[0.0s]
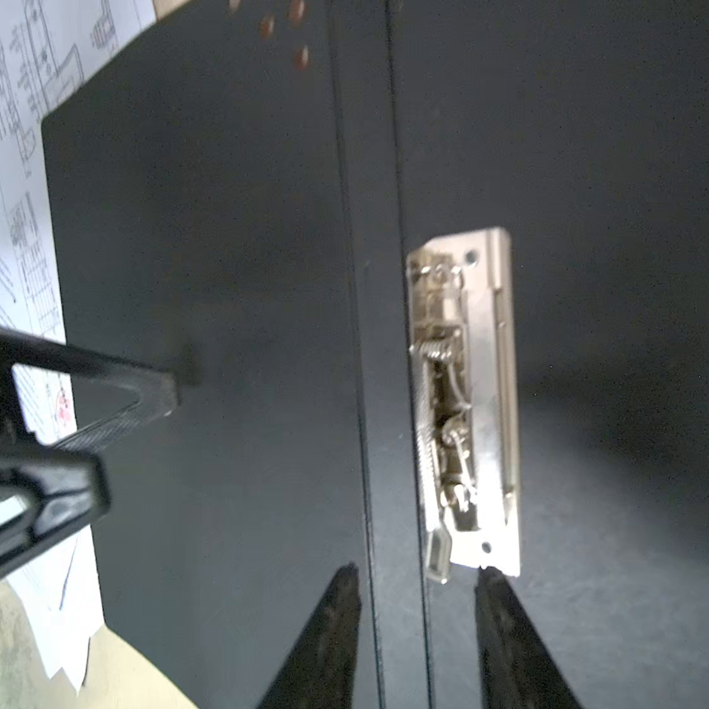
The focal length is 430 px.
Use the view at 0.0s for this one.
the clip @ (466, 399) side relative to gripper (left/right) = right
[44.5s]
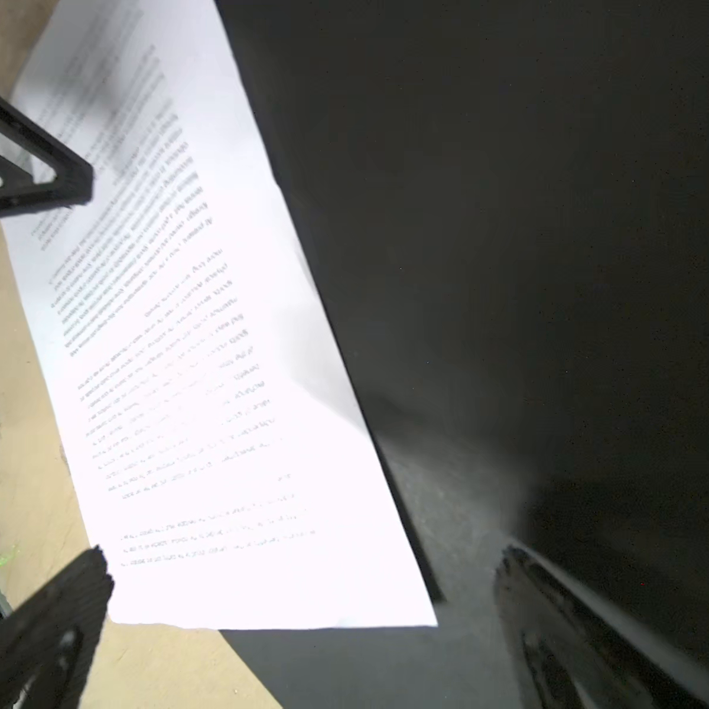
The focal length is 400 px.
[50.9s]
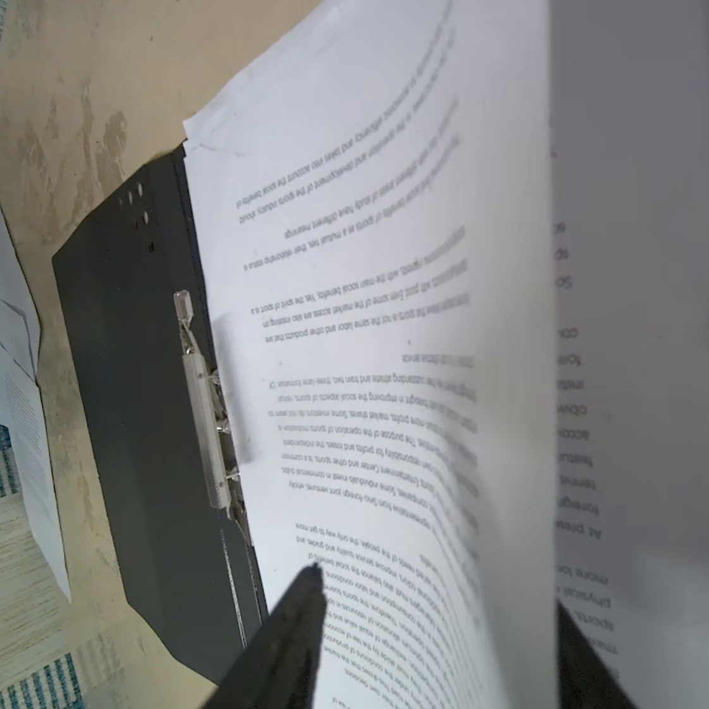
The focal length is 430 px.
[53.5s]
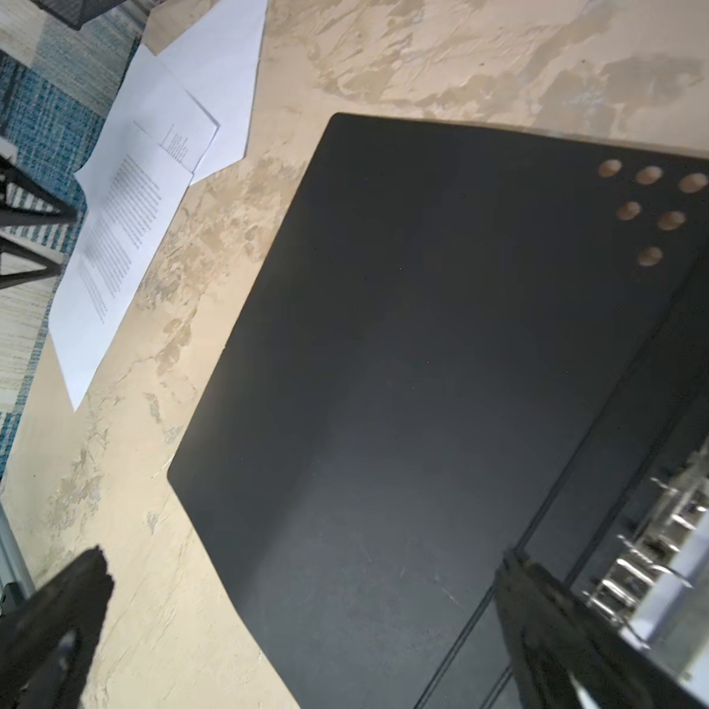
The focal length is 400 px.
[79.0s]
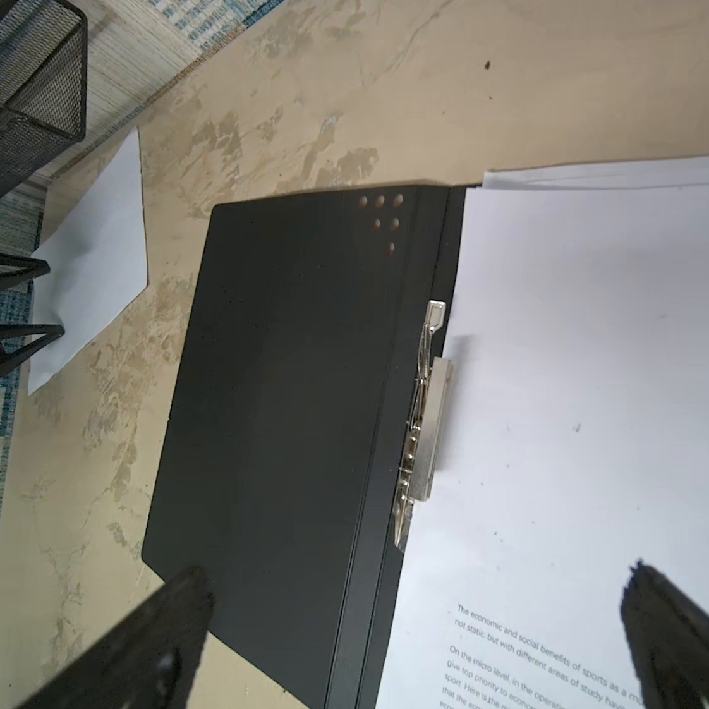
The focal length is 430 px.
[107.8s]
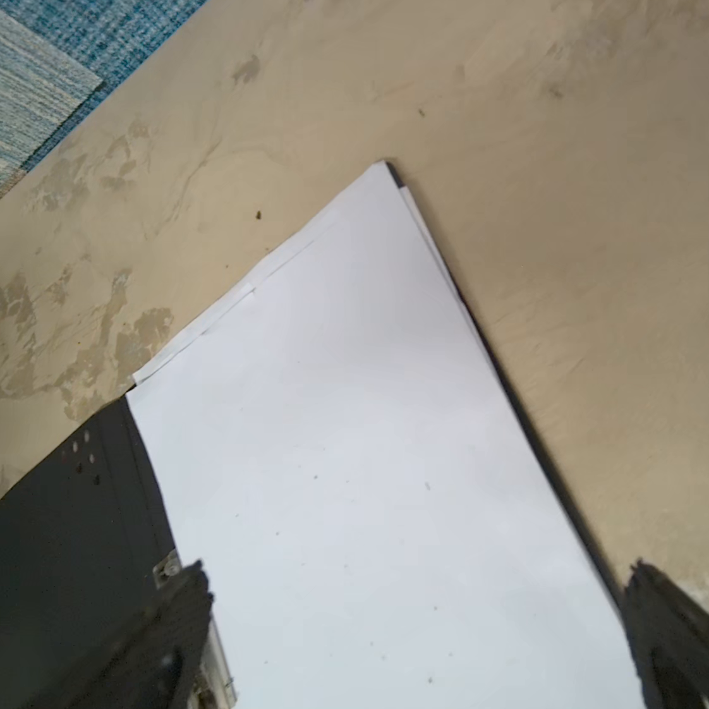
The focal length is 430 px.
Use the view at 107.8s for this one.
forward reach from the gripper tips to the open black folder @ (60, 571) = 14 centimetres
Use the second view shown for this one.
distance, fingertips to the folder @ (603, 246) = 10 centimetres
